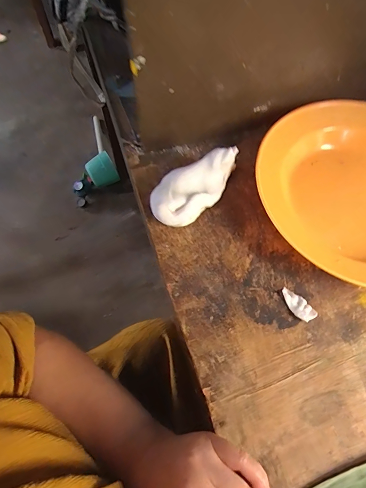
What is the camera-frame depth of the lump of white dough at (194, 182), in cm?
32.5
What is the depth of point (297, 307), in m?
0.292
